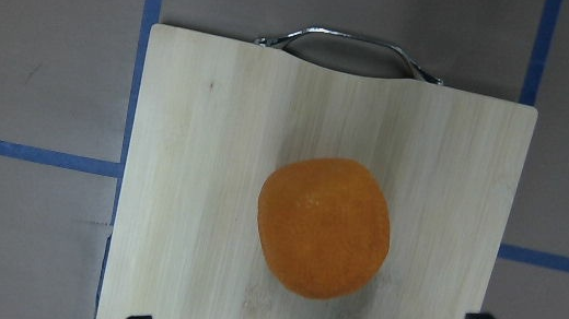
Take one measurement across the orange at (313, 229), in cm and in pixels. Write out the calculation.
Physical size ≈ 6.3 cm
Edges: (260, 235), (388, 221)
Apparent size = √((388 - 260)² + (235 - 221)²) = 129 px
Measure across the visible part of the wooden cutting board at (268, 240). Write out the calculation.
Physical size ≈ 22.1 cm
Edges: (119, 207), (485, 288)
Apparent size = √((485 - 119)² + (288 - 207)²) = 375 px
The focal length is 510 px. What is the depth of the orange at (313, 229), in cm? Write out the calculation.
Depth = focal length × physical size / apparent size = 510 × 6.3 / 129 = 24.9 cm
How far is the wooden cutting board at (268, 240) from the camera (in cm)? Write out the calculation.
Depth = focal length × physical size / apparent size = 510 × 22.1 / 375 = 30.1 cm
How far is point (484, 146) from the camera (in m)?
0.286
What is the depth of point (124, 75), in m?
0.291
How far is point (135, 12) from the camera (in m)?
0.285
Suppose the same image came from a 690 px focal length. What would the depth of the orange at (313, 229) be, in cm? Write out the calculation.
Depth = focal length × physical size / apparent size = 690 × 6.3 / 129 = 33.7 cm
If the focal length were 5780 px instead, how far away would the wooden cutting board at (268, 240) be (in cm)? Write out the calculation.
Depth = focal length × physical size / apparent size = 5780 × 22.1 / 375 = 340.6 cm
